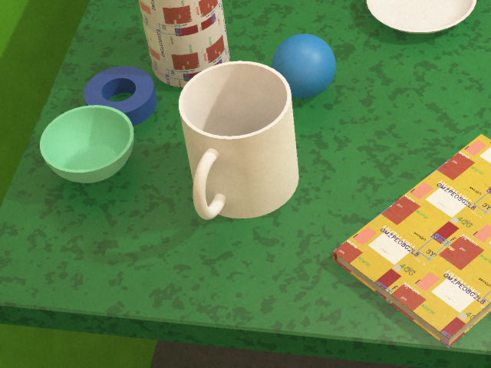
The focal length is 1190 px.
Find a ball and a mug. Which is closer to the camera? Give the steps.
Ball: pixel (305, 64), depth ≈ 104.6 cm
Mug: pixel (242, 161), depth ≈ 94.6 cm
Depths: 94.6 < 104.6
Closer: mug
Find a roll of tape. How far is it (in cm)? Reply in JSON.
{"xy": [121, 84], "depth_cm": 111.0}
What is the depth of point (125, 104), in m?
1.08
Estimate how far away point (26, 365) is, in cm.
144.3
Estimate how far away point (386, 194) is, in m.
1.00
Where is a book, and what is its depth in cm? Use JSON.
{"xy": [433, 248], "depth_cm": 93.9}
